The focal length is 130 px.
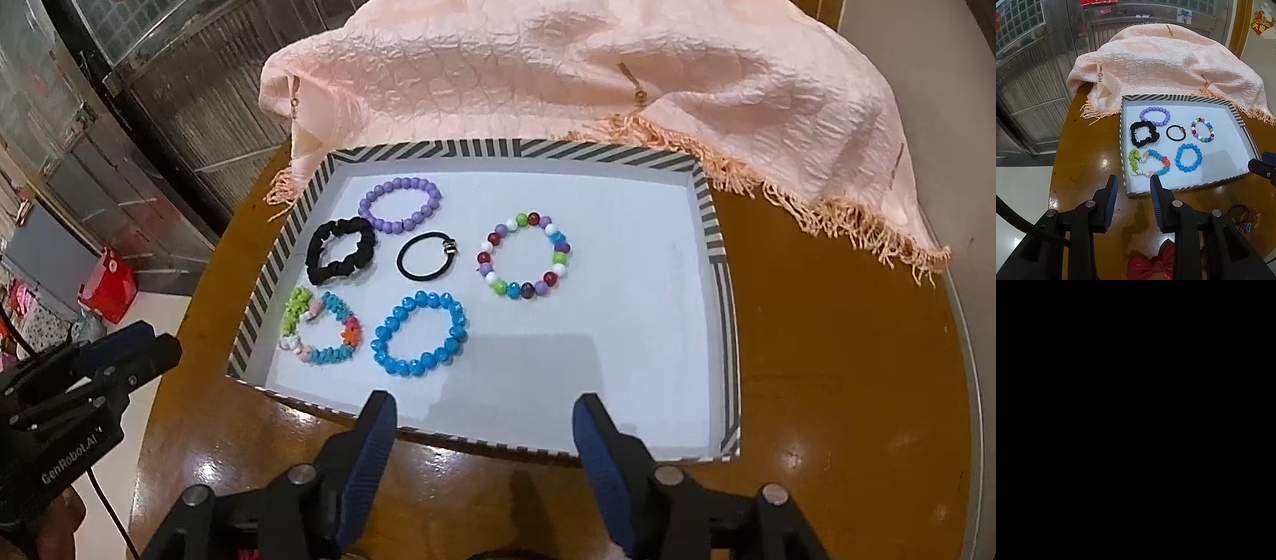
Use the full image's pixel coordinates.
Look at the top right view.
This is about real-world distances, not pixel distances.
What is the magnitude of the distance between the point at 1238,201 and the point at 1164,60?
391 millimetres

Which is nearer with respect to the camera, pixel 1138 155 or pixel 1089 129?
pixel 1138 155

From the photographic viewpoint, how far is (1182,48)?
37.3 centimetres

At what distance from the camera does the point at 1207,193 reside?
0.697 ft

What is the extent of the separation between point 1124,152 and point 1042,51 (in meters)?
0.697

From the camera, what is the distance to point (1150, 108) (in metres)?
0.320

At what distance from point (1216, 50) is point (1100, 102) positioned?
0.476m

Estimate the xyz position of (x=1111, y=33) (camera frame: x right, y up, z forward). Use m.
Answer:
(-0.110, 0.495, 0.456)

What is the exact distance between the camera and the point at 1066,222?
61mm

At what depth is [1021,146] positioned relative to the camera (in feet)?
3.114

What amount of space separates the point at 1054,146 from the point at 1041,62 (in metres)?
0.845

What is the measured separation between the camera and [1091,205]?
7.2 cm

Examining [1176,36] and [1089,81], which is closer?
[1089,81]

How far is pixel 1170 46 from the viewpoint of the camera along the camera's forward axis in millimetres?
374

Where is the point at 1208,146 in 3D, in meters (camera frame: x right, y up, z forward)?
(0.165, -0.013, 0.270)

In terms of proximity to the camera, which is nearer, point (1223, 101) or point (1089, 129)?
point (1089, 129)

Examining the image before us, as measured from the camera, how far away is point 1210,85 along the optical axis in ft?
1.260
